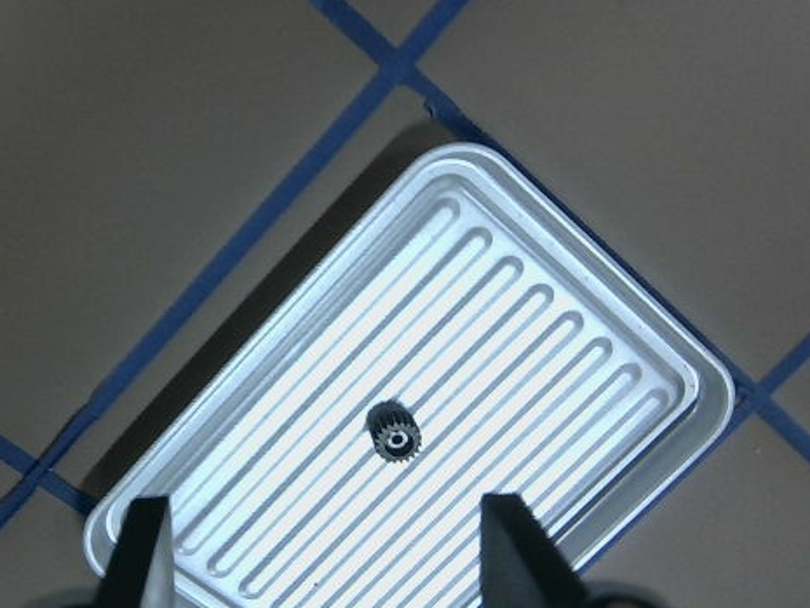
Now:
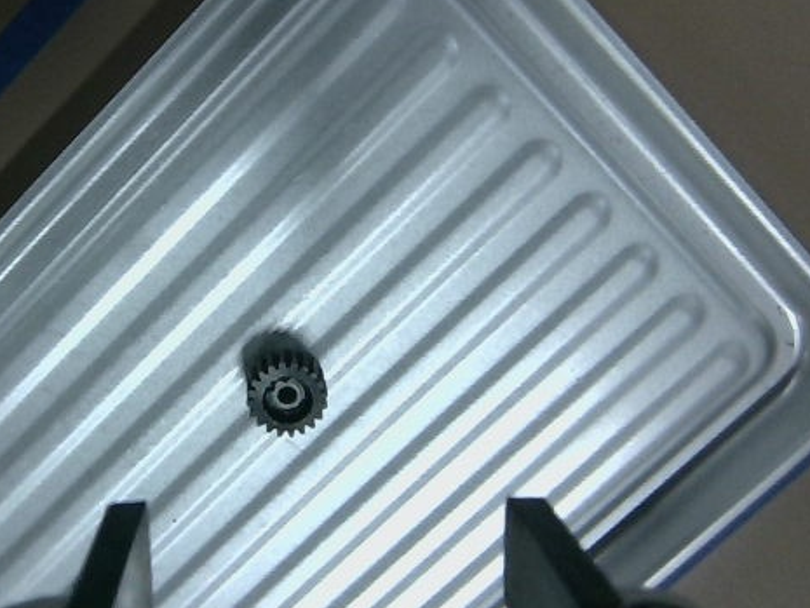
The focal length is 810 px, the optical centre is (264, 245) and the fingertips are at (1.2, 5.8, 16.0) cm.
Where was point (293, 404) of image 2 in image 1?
[401, 444]
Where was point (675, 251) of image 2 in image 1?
[622, 340]
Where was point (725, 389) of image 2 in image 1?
[655, 415]
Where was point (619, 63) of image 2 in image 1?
[586, 245]
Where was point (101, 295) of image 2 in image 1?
[283, 389]
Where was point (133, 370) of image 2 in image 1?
[301, 430]
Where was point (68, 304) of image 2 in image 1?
[264, 396]
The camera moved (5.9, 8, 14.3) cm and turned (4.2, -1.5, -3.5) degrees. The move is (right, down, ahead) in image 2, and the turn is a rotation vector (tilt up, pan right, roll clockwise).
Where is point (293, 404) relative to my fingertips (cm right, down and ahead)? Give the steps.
Match in image 1: (401, 444)
Lens distortion: small
Corrected for the turn = (401, 444) rotated by (-4.2, 1.5, 3.5) degrees = (412, 518)
Parallax in x = 412 - 293 = 119 px
Pixels from centre = 412 - 264 = 148 px
Depth = (focal length * move right - pixels from centre * move ahead) / parallax = (810 * 5.9 - 148 * 14.3) / 119 = (4779 - 2116.4) / 119 = 2662.6 / 119 = 22.4 cm
Right of the camera = (x - centre x) * depth / focal length = (293 - 264) * 22.4 / 810 = 0.8 cm
Down from the camera = (y - centre y) * depth / focal length = (404 - 245) * 22.4 / 810 = 4.4 cm
Offset = (right, down, depth) - fingertips = (0.8, 4.4, 22.4) - (1.2, 5.8, 16.0) = (-0.4, -1.4, 6.4) cm
Between the fingers? no
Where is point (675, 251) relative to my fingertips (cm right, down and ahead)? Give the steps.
Match in image 1: (622, 340)
Lens distortion: small
Corrected for the turn = (622, 340) rotated by (-4.2, 1.5, 3.5) degrees = (644, 425)
Parallax in y = 425 - 251 = 174 px
Pixels from centre = 425 - 245 = 180 px
Depth = (focal length * move down - pixels from centre * move ahead) / parallax = (810 * 8 - 180 * 14.3) / 174 = (6480 - 2574) / 174 = 3906 / 174 = 22.4 cm
Right of the camera = (x - centre x) * depth / focal length = (675 - 264) * 22.4 / 810 = 11.4 cm
Down from the camera = (y - centre y) * depth / focal length = (251 - 245) * 22.4 / 810 = 0.2 cm
Offset = (right, down, depth) - fingertips = (11.4, 0.2, 22.4) - (1.2, 5.8, 16.0) = (10.2, -5.6, 6.4) cm
Between the fingers? no
